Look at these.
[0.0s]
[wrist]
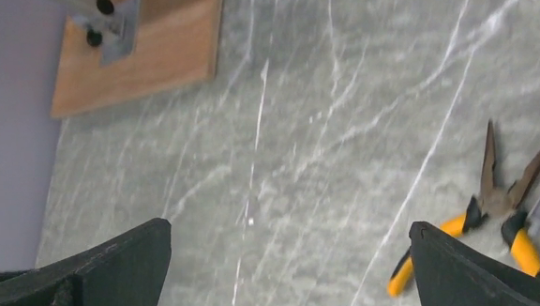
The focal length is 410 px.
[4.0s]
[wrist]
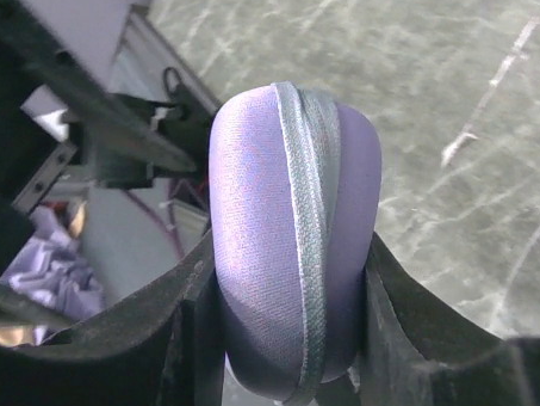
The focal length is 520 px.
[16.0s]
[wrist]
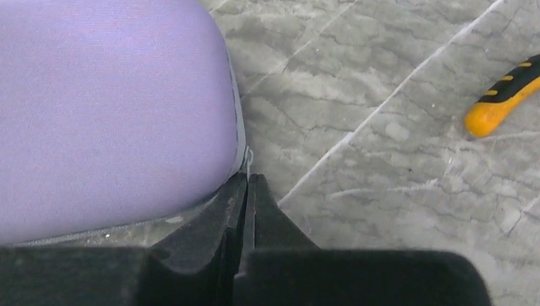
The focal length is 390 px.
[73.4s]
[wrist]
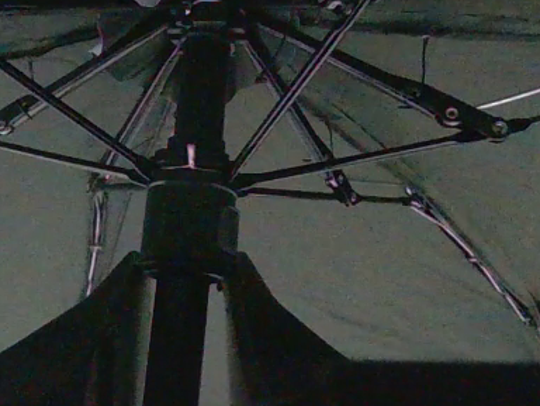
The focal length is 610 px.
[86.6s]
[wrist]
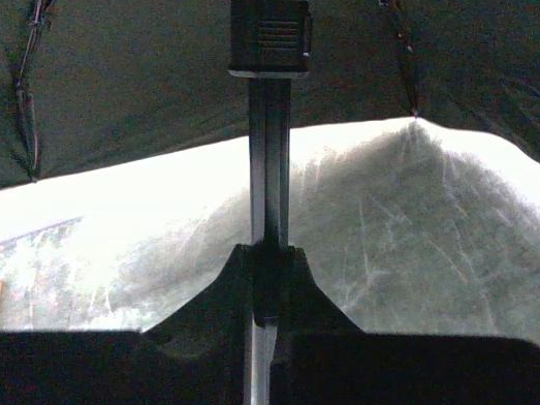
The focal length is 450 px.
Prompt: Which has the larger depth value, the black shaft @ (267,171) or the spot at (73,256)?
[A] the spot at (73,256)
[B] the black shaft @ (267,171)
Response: A

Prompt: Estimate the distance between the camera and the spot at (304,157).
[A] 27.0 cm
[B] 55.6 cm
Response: B

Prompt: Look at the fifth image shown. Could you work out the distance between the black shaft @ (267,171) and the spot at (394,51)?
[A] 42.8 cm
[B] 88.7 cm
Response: A

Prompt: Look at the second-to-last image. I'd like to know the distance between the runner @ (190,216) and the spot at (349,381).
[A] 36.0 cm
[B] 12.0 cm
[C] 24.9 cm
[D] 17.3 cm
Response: B

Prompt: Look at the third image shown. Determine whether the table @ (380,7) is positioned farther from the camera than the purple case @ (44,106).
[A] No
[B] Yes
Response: B

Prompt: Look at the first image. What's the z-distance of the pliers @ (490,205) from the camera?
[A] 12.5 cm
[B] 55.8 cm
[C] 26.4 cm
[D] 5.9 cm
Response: C

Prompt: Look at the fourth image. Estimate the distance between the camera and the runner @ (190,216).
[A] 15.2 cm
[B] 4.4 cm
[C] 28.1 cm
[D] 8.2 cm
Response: A

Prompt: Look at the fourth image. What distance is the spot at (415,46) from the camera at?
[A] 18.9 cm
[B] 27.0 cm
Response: B

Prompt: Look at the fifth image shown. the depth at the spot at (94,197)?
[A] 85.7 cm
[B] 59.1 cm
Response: B

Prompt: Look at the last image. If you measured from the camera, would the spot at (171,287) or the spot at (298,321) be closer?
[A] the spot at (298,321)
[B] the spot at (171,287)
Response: A

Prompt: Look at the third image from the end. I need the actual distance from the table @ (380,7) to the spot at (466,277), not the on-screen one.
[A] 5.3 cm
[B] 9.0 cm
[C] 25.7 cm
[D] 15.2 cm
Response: D

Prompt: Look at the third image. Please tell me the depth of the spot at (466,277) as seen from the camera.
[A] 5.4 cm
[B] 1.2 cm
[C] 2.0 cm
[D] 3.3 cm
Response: D

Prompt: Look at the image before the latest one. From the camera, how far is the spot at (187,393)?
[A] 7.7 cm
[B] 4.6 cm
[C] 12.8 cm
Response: C

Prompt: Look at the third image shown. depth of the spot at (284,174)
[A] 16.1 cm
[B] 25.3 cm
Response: A

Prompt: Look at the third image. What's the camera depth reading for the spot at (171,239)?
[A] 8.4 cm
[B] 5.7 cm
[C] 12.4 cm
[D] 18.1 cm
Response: A

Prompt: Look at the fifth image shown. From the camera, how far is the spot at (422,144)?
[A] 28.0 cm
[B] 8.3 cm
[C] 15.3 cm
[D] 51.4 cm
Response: D

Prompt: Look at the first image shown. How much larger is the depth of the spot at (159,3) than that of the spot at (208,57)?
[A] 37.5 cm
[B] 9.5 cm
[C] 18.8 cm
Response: B

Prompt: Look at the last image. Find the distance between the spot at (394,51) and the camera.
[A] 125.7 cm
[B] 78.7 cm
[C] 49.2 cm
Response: C

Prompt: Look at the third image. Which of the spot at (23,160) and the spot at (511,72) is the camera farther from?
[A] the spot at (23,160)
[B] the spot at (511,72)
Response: B

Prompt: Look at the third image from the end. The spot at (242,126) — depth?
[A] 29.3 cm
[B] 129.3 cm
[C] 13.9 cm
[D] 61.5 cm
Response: C

